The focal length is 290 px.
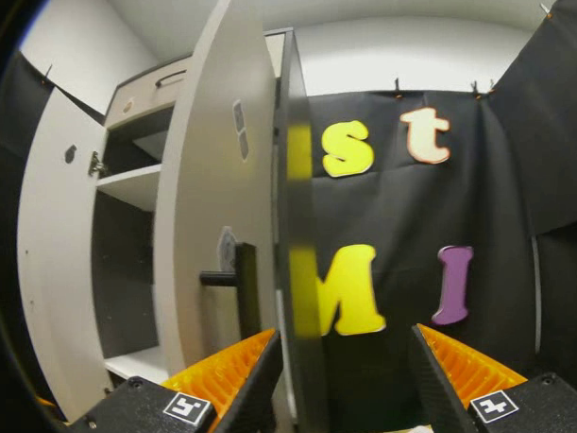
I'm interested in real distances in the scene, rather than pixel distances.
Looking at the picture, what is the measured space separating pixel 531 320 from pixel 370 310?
2.061ft

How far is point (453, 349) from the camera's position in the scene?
0.101 m

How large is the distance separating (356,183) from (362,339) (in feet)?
1.765

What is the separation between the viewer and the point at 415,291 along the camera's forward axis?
0.761 meters

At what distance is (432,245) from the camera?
780 millimetres

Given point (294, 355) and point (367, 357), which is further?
point (367, 357)

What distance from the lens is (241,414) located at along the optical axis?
77 mm

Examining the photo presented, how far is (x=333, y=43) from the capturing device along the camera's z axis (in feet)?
3.999

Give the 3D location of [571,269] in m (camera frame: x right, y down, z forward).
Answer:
(0.862, 0.175, 0.519)

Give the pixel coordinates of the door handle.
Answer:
(243, 285)

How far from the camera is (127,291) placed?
667 millimetres

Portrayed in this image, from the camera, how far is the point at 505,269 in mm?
721

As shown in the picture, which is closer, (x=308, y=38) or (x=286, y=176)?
(x=286, y=176)

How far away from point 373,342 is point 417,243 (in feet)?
1.205

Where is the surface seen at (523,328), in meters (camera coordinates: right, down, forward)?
(0.805, 0.444, 0.658)

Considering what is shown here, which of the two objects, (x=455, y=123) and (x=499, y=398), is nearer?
(x=499, y=398)

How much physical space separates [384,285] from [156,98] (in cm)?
82.2

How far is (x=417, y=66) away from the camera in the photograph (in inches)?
41.75
